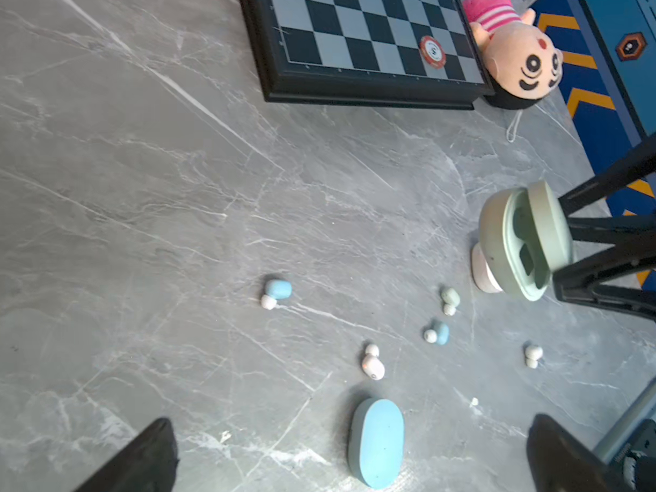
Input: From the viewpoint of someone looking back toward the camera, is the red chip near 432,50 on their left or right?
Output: Left.
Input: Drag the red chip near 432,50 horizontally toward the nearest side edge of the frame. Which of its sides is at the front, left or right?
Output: Right.
